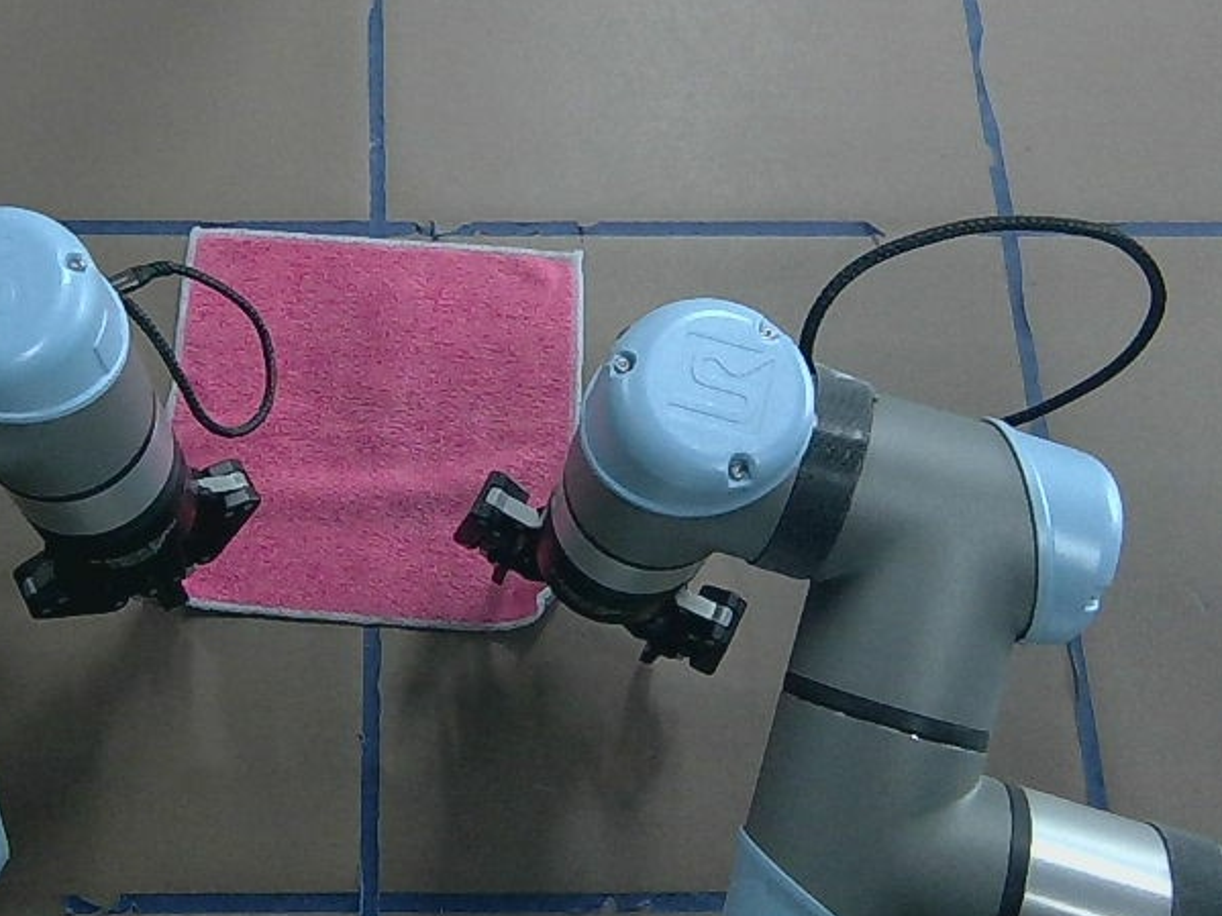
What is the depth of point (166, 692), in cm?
79.4
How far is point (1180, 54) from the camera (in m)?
0.94
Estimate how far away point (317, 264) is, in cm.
88.8
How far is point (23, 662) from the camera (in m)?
0.80
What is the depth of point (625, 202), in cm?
90.1
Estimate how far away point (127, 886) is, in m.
0.76
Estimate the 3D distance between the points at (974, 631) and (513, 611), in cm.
33.8
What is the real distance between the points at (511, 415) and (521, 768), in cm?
20.5
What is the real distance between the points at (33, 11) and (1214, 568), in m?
0.81
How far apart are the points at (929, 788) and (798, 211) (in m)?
0.48
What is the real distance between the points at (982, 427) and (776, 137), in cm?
44.2
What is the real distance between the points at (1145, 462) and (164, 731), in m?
0.60
